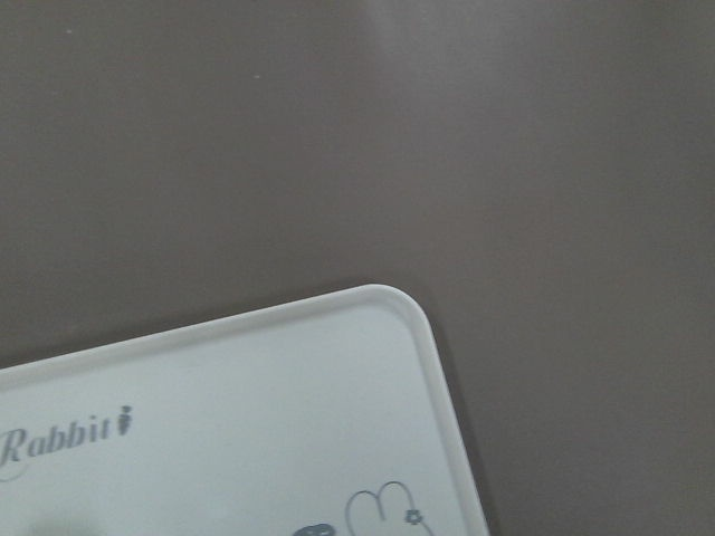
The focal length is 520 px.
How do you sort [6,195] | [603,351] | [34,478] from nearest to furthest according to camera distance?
1. [34,478]
2. [6,195]
3. [603,351]

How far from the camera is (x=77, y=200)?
12.86 inches

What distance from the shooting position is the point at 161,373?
1.039 feet

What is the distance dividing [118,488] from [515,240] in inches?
11.54

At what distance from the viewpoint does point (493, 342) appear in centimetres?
34.3

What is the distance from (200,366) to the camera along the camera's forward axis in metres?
0.320

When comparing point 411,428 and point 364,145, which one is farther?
point 364,145

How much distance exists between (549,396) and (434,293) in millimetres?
102

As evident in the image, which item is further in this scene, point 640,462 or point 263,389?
point 640,462

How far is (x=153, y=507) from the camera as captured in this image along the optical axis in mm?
304

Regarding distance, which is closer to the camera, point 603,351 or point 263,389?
point 263,389

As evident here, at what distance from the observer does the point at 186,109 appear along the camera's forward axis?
34.3 centimetres

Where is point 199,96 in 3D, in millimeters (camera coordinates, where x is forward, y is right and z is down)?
(345, -105, -116)

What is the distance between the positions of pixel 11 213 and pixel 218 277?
13.2 cm

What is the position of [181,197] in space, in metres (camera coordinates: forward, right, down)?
(0.334, -0.114, -0.048)

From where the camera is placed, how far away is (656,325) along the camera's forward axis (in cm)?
35.8

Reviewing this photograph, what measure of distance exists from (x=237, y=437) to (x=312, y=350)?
6.9cm

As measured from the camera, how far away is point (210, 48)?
1.151 feet

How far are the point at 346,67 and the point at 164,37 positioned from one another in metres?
0.124

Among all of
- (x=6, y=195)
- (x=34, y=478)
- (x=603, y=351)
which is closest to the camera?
(x=34, y=478)

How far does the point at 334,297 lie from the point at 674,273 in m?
0.241

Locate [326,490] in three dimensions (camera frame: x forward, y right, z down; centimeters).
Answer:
(31.5, -1.9, 13.3)

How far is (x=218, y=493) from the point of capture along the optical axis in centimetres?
30.9
